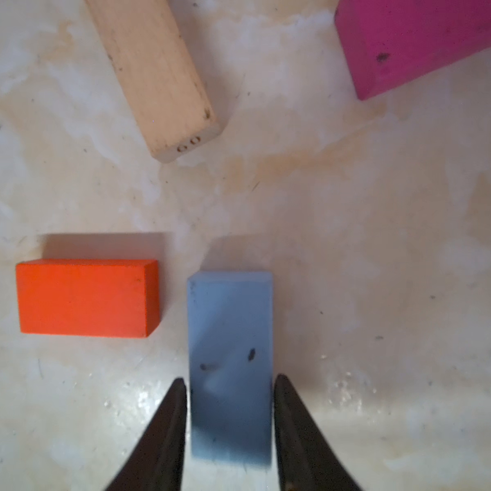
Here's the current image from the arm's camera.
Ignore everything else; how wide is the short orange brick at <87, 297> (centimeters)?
My estimate is 2.6 centimeters.
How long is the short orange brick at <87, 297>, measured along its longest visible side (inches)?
It comes to about 2.1 inches.
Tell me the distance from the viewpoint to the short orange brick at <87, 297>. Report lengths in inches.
It's about 3.9 inches away.
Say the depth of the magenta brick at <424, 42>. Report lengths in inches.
3.1 inches, roughly.
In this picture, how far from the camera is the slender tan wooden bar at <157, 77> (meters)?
0.089 meters.
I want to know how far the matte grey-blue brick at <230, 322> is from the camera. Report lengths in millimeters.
90 millimeters from the camera.
